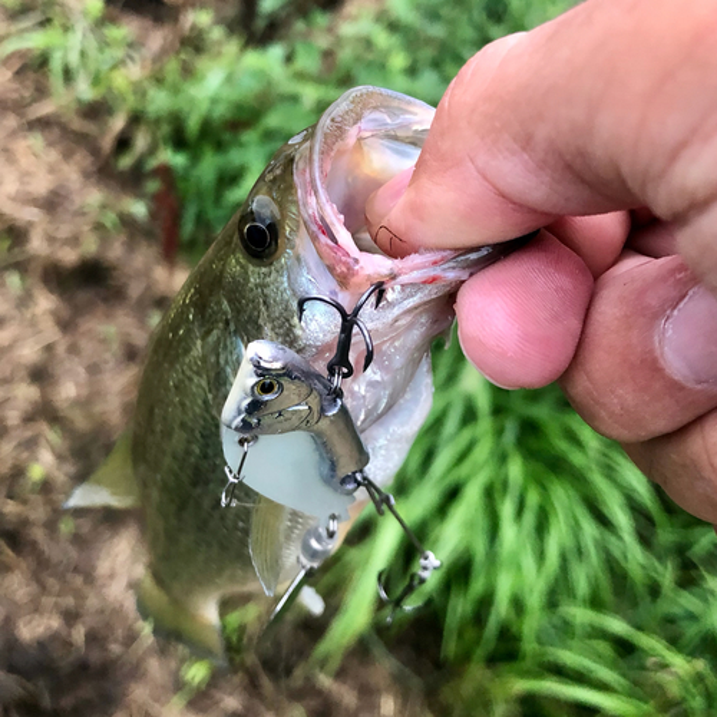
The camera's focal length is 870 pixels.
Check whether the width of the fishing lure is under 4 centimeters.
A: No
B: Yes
B: Yes
